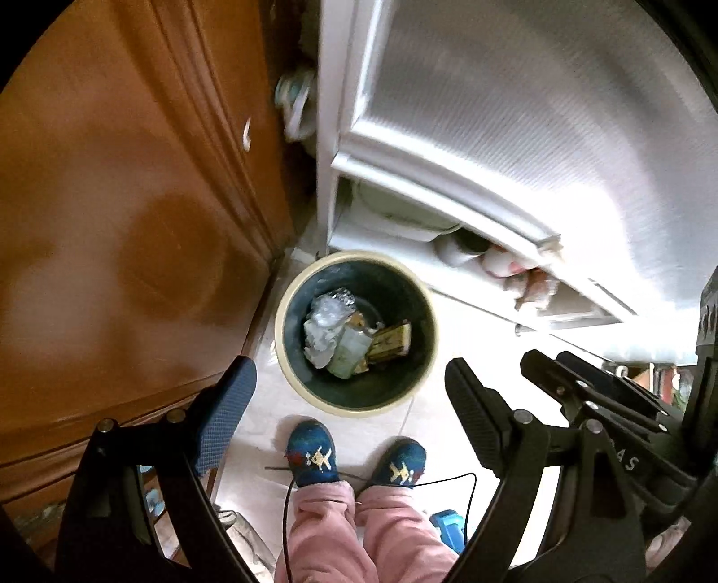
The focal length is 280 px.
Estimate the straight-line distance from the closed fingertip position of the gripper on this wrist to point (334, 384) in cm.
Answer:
40.0

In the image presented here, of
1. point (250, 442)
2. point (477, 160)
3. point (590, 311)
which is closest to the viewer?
point (477, 160)

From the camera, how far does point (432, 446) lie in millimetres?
593

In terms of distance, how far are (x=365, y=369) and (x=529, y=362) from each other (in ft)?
1.346

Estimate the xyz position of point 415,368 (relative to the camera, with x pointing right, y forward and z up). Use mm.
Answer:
(100, 418, -133)

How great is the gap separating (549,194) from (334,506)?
0.585 meters

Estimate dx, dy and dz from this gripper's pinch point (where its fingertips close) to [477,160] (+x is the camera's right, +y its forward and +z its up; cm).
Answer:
(10.2, 6.3, 13.5)

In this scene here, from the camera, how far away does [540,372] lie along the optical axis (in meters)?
0.145

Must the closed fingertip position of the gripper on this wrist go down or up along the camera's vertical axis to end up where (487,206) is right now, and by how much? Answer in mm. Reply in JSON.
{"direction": "up", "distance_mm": 108}

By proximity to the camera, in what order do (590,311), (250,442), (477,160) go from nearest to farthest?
(477,160), (590,311), (250,442)

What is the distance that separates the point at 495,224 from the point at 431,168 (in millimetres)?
94

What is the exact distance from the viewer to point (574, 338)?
657mm

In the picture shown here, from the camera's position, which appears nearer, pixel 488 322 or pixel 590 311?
pixel 590 311

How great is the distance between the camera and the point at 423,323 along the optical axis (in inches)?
16.78

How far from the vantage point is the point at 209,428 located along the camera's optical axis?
0.225 feet

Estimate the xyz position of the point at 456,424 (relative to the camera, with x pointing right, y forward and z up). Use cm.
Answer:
(26.6, 61.0, -35.6)

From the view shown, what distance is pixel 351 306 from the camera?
0.532m

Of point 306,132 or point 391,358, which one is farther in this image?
point 391,358

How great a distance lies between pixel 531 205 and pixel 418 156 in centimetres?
11.5

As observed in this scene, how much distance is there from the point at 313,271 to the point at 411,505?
1.762 feet

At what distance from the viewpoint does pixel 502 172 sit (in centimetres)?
19.4

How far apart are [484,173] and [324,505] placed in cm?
58.0

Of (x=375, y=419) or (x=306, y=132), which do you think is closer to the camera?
(x=306, y=132)

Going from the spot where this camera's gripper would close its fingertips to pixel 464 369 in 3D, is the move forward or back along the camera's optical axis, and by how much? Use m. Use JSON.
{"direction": "back", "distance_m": 0.036}

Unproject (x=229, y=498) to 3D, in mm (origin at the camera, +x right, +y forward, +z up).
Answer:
(-303, 483, -529)

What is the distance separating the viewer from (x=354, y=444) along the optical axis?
57.0 cm

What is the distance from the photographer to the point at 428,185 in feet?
0.779
